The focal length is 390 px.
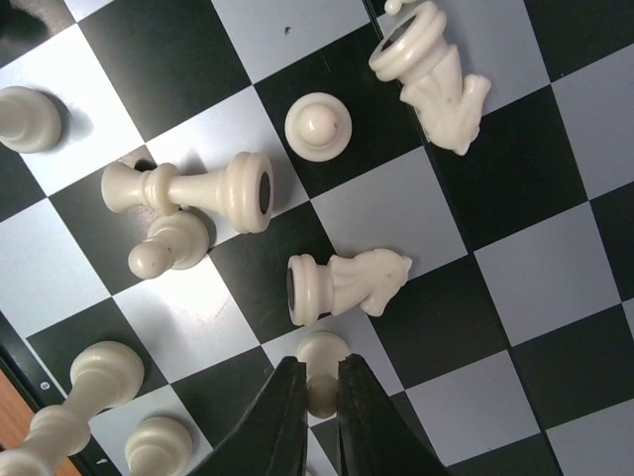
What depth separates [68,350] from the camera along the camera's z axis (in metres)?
0.12

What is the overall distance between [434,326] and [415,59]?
0.07 metres

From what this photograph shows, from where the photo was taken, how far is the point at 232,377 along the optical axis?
11.5cm

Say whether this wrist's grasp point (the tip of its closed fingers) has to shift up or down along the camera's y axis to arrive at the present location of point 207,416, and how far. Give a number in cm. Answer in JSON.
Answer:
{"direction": "down", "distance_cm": 2.2}

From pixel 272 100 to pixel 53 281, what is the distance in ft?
0.26

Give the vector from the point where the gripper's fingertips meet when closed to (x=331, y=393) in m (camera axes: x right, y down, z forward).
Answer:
(0.002, 0.003, -0.003)

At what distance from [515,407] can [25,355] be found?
0.487ft

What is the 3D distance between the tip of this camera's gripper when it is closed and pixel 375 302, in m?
0.02

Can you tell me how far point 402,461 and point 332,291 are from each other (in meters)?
0.05

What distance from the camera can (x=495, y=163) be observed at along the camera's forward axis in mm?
98

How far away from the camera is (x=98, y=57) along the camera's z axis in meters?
0.09

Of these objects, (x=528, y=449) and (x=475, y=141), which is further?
(x=528, y=449)

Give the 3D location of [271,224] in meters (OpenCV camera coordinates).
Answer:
(-0.012, -0.003, 0.103)

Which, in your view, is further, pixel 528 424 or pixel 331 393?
pixel 528 424

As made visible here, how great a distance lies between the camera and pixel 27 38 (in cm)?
9.4

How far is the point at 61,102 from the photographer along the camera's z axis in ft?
0.32

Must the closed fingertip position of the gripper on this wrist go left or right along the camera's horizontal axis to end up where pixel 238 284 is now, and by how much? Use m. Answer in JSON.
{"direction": "left", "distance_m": 0.023}

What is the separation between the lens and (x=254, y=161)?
0.278 feet

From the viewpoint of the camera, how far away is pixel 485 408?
0.380 ft

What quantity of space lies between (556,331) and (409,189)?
2.33 inches

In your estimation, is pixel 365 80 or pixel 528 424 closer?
pixel 365 80

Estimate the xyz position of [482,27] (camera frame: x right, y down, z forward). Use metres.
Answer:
(0.039, -0.049, 0.090)

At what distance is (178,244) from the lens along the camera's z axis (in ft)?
0.30

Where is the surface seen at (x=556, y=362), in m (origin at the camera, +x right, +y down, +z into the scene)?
(0.069, 0.036, 0.111)

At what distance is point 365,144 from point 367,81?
0.01 metres
